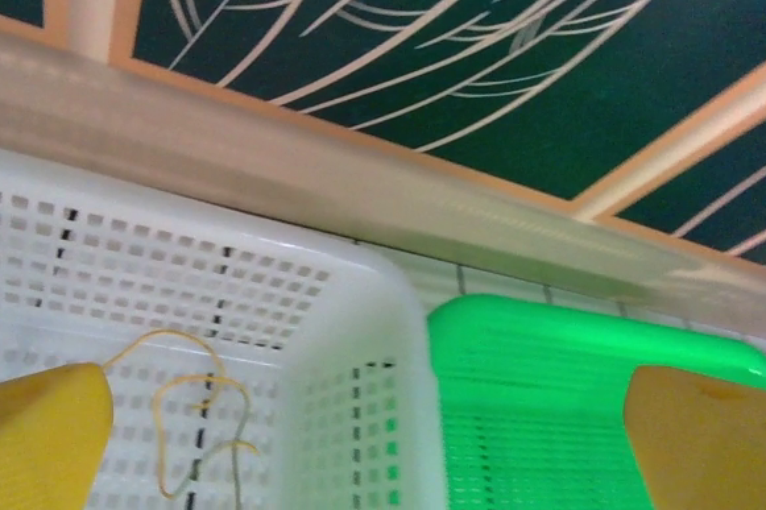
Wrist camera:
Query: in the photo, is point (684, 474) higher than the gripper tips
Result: no
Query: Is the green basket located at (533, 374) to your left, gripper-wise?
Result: no
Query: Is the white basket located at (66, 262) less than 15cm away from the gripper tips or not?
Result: no
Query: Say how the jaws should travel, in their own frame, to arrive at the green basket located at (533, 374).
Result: right 12.5cm; down 21.0cm; forward 21.5cm
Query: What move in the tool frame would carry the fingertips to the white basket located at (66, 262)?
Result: left 15.2cm; down 7.4cm; forward 15.3cm
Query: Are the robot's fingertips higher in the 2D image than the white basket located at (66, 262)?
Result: no
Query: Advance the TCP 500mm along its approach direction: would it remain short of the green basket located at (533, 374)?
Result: no
